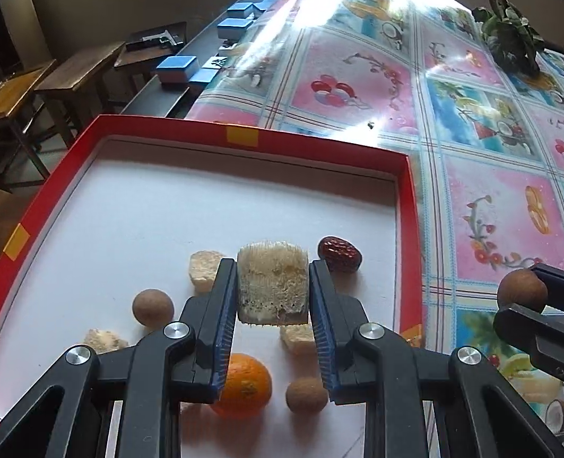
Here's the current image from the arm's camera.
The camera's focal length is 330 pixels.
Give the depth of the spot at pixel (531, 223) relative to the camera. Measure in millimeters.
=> ~223 mm
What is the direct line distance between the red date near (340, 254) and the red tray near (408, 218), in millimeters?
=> ~54 mm
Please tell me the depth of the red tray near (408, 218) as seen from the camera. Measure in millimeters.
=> ~203 mm
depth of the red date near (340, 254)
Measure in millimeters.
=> ~190 mm
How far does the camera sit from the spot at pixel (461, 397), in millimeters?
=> ~59 mm
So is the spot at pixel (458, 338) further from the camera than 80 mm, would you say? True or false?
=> true
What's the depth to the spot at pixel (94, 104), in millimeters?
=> ~1296 mm
